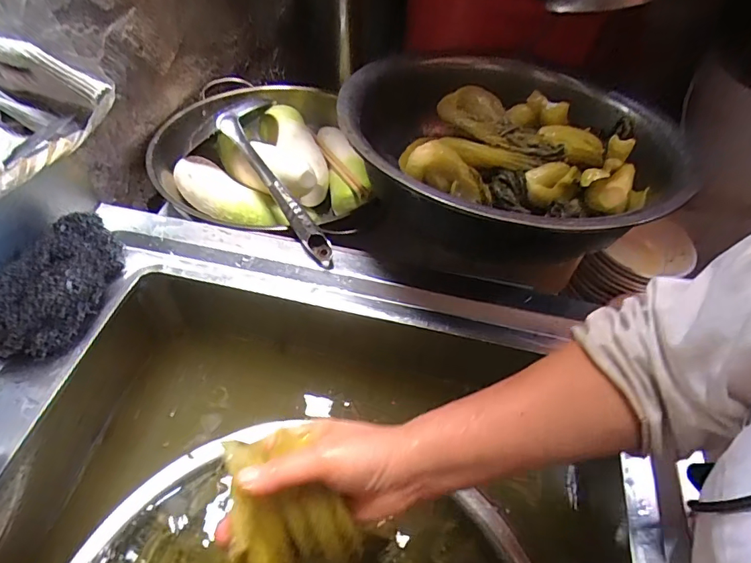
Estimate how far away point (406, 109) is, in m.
0.486
